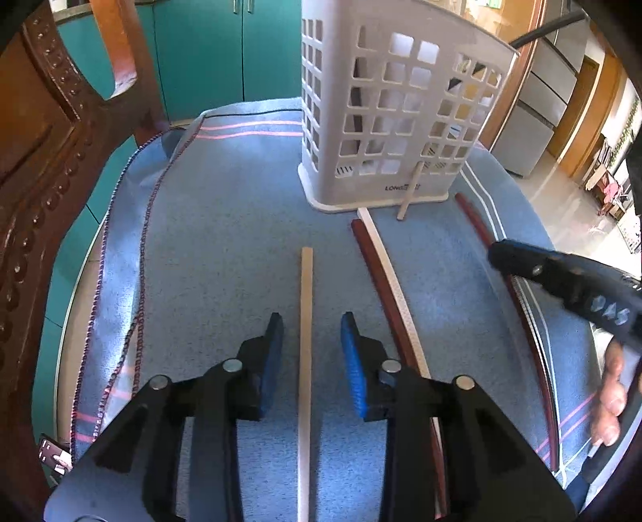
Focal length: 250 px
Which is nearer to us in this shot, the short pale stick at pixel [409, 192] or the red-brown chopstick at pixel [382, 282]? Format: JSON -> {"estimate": "red-brown chopstick"}
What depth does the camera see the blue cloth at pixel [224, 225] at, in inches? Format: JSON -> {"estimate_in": 6.0}
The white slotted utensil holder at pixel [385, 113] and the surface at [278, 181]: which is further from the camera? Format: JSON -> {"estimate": "surface at [278, 181]"}
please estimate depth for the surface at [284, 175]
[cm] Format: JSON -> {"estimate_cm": 18.7}
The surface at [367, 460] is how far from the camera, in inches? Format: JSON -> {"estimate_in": 3.4}
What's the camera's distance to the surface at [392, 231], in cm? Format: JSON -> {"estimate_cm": 16.7}
